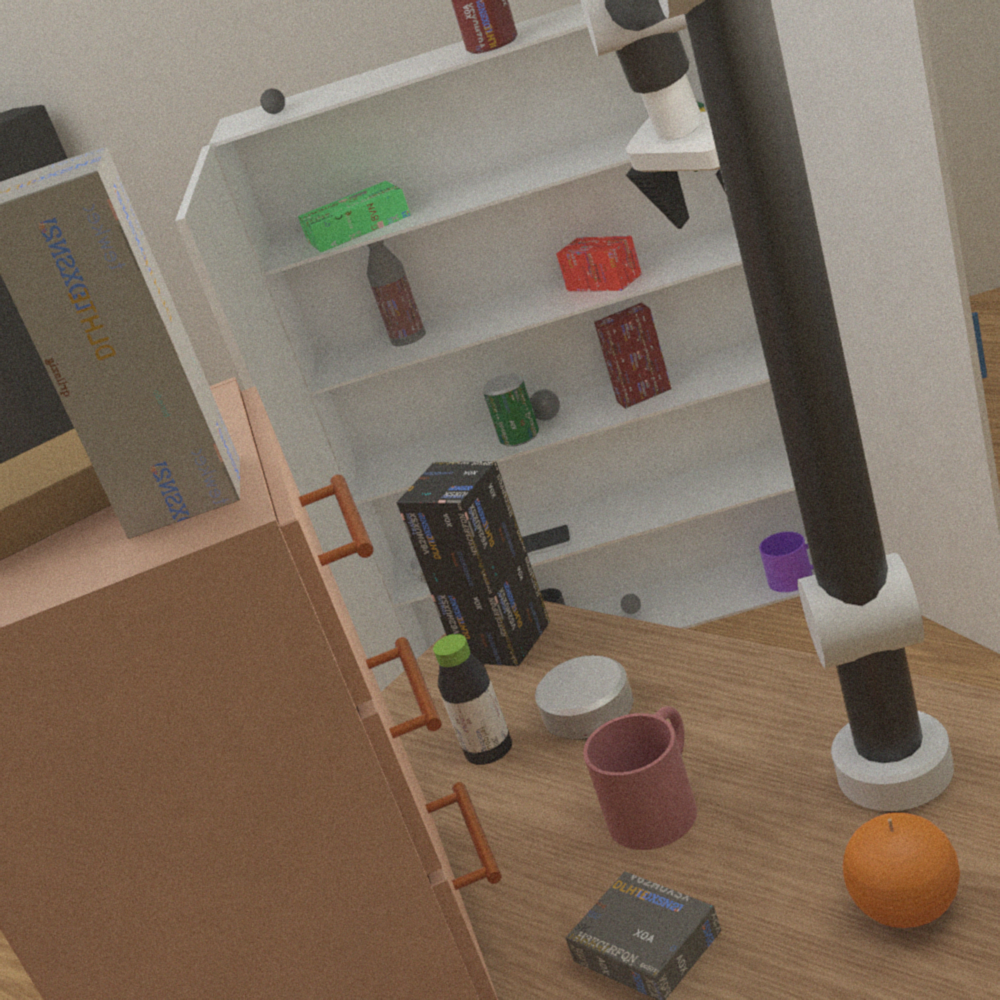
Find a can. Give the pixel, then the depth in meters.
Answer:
(583, 696), 1.321 meters

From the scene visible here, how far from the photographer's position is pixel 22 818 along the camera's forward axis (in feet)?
2.930

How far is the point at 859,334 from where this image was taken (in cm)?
235.9

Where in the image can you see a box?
[475,559]

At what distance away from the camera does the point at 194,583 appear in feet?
2.824

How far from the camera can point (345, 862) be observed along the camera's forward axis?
0.965 metres

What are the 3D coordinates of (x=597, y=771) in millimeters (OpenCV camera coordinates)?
(76, 211, 1156)

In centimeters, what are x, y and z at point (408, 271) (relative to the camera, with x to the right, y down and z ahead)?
(-16.0, -39.9, 259.5)

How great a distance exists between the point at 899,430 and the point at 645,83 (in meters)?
1.308

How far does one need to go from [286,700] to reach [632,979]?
0.344m

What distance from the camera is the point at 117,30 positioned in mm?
3224

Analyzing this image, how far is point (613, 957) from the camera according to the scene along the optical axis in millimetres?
1056

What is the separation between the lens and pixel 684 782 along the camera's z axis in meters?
1.175

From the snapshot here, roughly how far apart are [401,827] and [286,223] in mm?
1746

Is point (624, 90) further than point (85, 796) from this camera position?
Yes

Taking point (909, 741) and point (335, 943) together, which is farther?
point (909, 741)

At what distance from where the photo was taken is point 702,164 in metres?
1.239

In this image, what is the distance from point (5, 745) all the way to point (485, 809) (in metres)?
0.510

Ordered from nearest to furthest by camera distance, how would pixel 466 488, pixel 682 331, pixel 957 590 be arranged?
pixel 466 488
pixel 957 590
pixel 682 331
